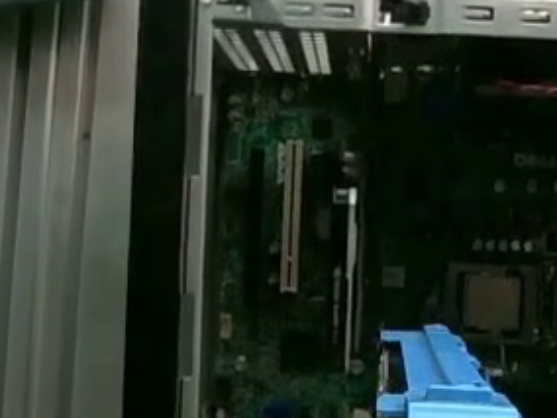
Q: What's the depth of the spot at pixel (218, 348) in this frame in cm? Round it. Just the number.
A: 45
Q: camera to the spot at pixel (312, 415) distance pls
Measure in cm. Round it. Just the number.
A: 44
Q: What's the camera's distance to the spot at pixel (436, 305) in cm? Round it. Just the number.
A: 43
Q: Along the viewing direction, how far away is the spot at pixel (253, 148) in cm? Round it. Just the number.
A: 44
